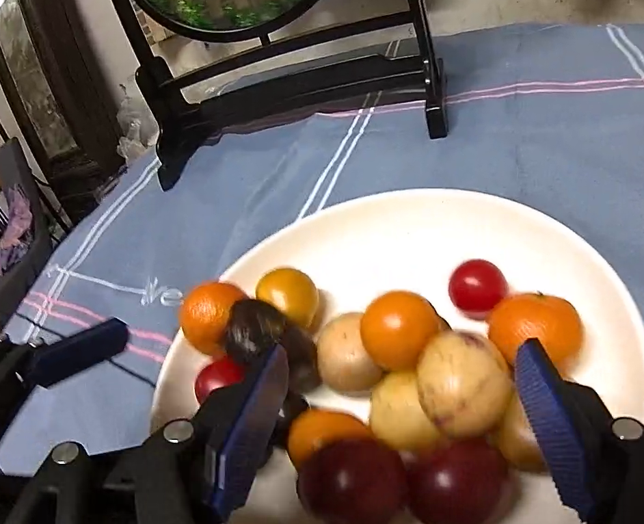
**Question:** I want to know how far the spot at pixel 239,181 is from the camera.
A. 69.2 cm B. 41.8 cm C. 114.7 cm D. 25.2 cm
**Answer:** B. 41.8 cm

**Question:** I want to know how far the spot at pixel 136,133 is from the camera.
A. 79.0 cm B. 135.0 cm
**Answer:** B. 135.0 cm

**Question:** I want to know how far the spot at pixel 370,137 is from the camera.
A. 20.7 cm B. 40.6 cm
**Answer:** B. 40.6 cm

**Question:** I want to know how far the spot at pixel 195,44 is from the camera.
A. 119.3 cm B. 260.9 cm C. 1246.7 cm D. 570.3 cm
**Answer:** A. 119.3 cm

